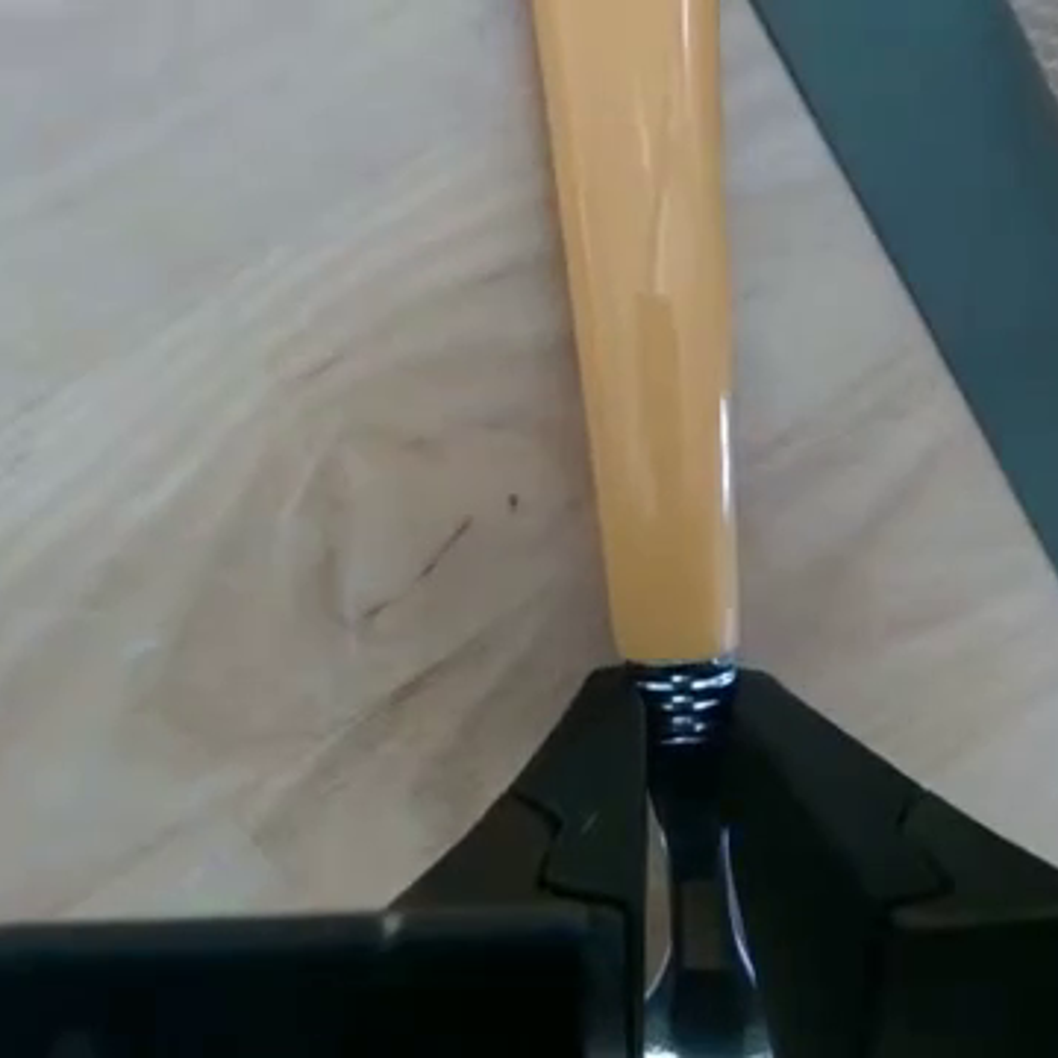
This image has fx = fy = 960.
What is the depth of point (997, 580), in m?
0.11
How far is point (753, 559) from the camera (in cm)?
11.0
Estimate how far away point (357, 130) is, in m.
0.10
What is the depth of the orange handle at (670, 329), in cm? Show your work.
Real size ≈ 1.6 cm
Edge pixels: (575, 334), (731, 327)
Size in the image = √((731 − 575)² + (334 − 327)²) = 156 px
Depth = focal length × real size ÷ size in the image = 960 × 1.6 ÷ 156 = 9.8 cm
